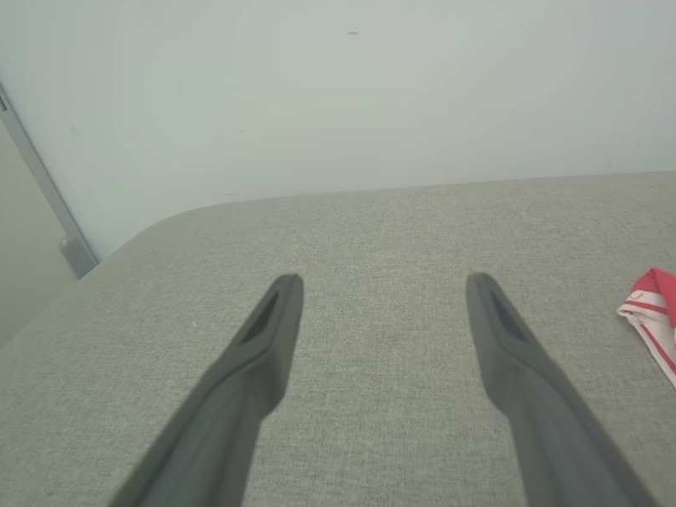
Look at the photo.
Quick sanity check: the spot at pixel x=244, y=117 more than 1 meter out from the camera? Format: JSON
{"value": false}
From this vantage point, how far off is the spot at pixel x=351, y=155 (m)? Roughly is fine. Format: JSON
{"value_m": 0.68}
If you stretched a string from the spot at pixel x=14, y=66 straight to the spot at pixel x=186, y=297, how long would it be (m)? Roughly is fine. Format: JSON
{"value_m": 0.65}
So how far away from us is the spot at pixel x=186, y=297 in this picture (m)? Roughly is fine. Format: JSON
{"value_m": 0.36}
